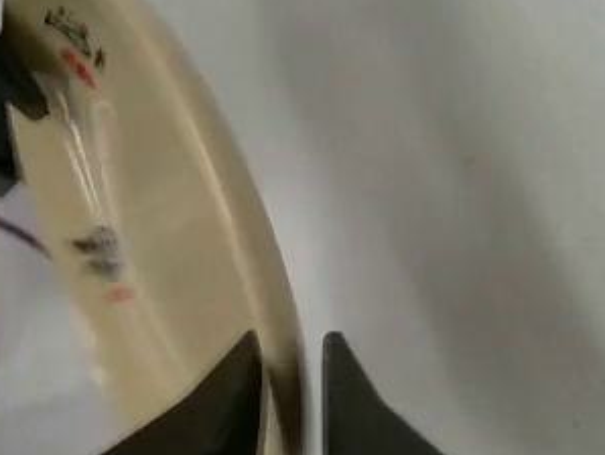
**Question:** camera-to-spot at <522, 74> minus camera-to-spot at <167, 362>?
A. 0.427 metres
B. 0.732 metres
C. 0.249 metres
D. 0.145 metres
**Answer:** D

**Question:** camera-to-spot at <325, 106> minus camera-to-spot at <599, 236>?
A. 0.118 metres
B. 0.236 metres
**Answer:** A

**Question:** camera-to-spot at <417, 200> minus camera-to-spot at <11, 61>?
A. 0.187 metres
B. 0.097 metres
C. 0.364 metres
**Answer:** A

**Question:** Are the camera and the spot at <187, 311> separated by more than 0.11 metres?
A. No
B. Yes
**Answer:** B

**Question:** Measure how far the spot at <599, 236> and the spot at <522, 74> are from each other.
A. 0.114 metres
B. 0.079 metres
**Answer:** B

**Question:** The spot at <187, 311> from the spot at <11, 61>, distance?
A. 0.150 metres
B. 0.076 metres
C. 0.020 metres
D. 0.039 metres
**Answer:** B

